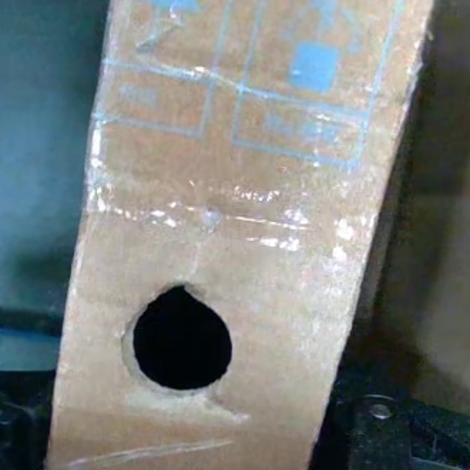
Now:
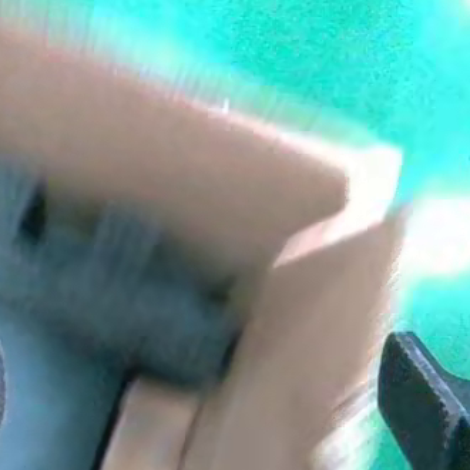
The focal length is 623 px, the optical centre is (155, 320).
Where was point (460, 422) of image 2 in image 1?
on the gripper
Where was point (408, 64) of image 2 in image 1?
out of view
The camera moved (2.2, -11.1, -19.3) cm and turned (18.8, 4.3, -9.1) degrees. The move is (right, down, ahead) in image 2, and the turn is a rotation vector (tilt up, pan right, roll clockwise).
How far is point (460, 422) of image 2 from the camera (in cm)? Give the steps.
Same point in image 1: it moves with the camera, so can't triangulate
Depth by eye ≈ 11.4 cm
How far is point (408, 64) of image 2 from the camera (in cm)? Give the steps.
Same point in image 1: out of view, so can't triangulate
Depth by eye ≈ 44.9 cm
